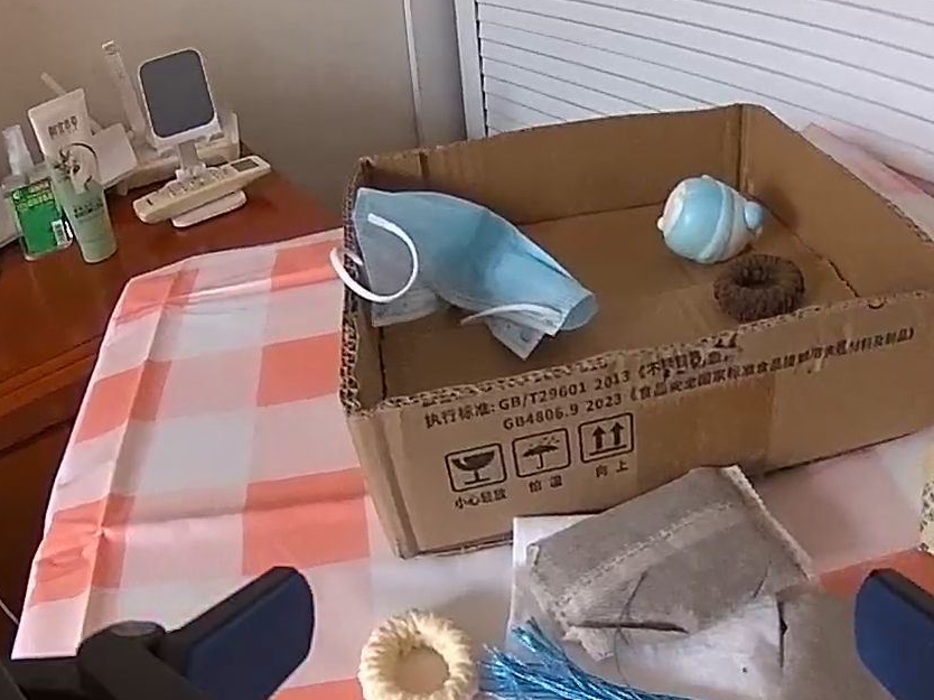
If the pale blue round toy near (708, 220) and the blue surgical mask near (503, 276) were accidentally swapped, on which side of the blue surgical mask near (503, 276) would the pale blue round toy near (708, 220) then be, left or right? Left.
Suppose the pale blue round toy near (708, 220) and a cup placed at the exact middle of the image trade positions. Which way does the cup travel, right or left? Right.
